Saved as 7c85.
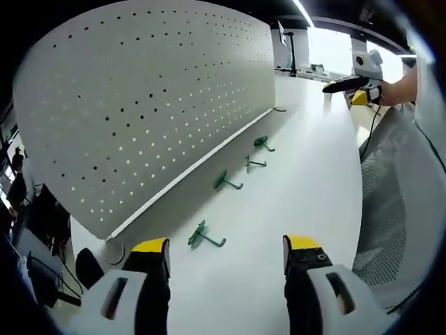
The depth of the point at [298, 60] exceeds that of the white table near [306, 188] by 3358 millimeters.
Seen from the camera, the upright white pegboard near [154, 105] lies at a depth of 200 millimeters.
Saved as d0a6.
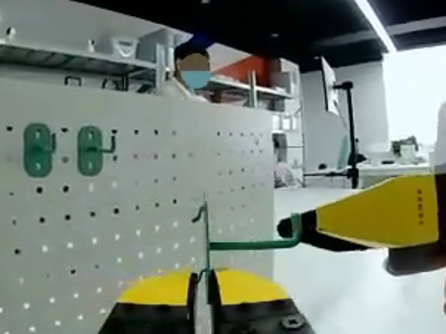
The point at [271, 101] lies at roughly 4379 millimeters from the camera.
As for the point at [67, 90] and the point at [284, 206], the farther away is the point at [284, 206].
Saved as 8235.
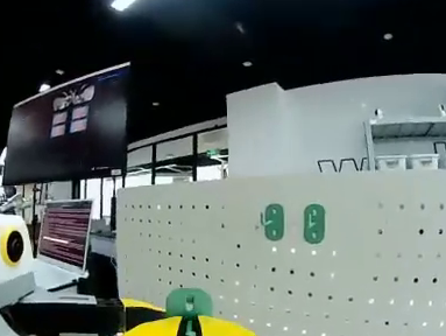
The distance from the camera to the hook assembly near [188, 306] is 108 millimeters.
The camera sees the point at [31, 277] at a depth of 132 millimeters.
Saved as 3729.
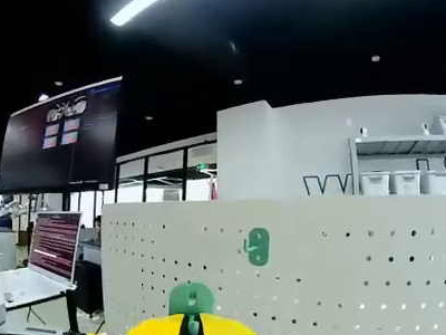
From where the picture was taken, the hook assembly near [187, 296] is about 113 millimeters away.
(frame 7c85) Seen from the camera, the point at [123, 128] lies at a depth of 172 millimeters.
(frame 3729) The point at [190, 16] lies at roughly 1907 millimeters from the camera.
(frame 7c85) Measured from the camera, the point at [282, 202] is 228 millimeters away.
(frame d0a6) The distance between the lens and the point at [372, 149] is 3681 millimeters.
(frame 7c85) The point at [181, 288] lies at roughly 142 millimeters from the camera.
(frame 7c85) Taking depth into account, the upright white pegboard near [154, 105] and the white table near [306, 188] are 297 millimeters apart.
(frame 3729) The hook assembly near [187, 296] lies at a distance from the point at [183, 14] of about 2356 millimeters.
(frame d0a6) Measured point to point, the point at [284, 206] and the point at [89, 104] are 1419 millimeters apart.
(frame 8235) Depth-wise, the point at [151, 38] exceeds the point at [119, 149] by 1721 millimeters.
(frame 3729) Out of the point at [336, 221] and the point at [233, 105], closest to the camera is the point at [336, 221].
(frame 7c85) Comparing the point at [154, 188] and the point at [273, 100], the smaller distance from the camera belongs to the point at [154, 188].
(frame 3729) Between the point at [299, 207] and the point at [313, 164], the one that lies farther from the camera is the point at [313, 164].
